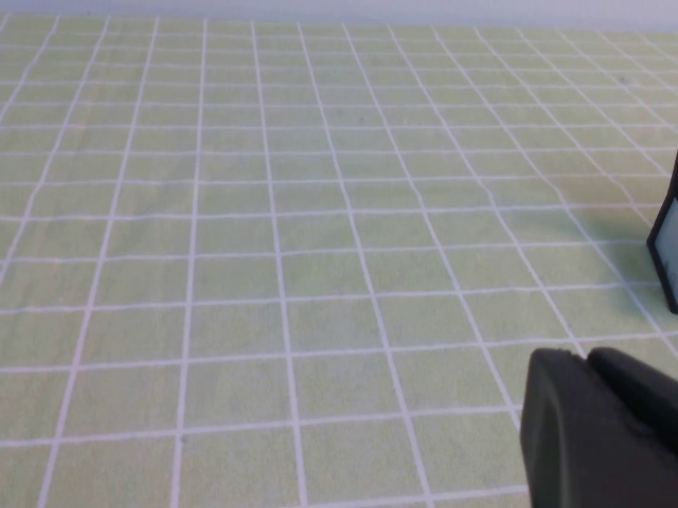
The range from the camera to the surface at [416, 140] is 485 mm.
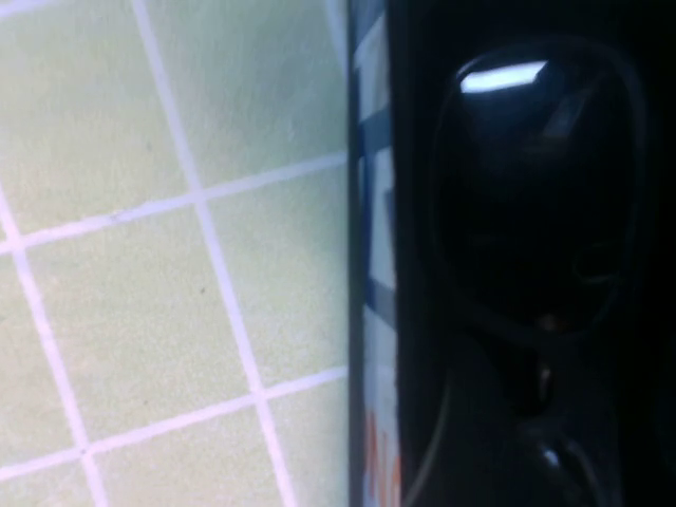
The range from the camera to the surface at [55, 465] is 144 mm.
